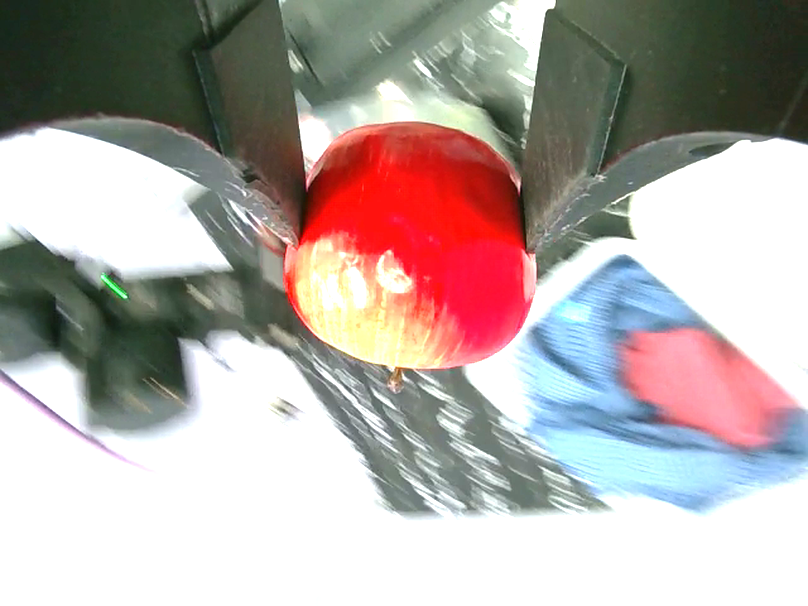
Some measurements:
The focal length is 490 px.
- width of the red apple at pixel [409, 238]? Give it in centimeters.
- approx. 6.0 centimeters
